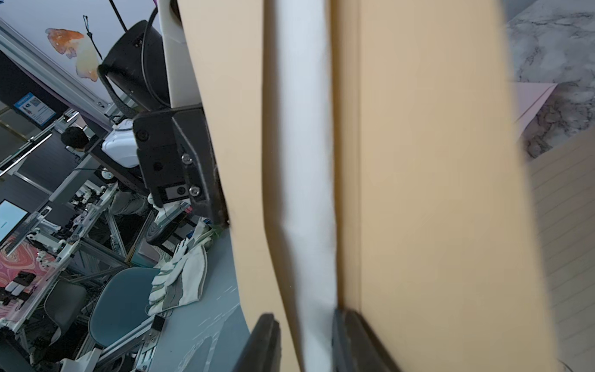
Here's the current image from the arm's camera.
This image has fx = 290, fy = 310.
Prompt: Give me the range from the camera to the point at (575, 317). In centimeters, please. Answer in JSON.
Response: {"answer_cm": 26.5}

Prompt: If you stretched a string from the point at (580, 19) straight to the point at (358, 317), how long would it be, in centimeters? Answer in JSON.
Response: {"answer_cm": 61.5}

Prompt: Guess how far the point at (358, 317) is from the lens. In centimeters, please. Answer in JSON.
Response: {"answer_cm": 8.9}

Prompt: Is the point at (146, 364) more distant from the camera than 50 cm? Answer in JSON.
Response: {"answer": true}

